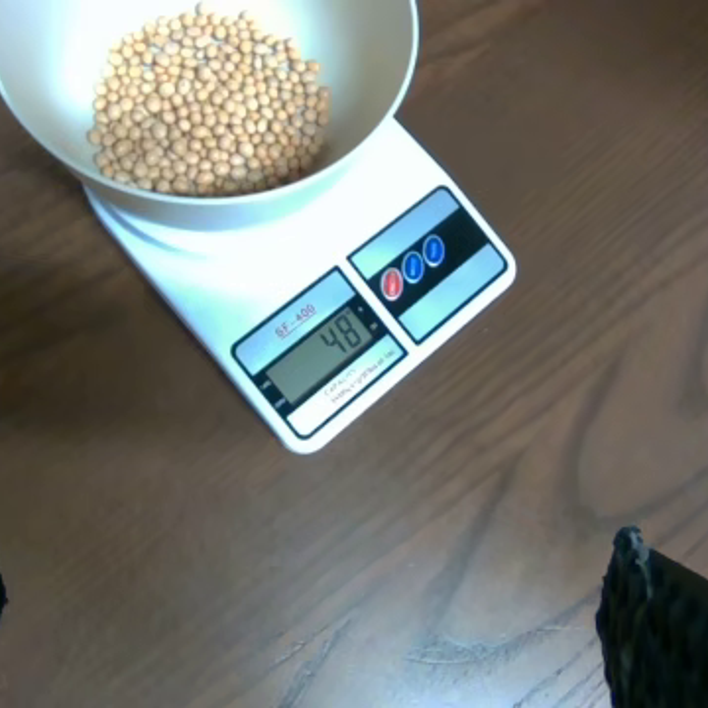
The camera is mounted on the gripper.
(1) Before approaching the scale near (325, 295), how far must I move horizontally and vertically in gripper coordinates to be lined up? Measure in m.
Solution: right: 0.010 m, down: 0.037 m
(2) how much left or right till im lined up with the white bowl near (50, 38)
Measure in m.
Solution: left: 0.108 m
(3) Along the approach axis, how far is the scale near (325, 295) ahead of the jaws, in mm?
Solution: approx. 215 mm
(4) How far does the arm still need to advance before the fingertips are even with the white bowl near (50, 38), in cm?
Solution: approx. 23.0 cm
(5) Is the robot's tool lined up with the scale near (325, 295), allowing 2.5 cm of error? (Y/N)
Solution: N
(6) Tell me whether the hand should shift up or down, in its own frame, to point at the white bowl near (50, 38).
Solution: up
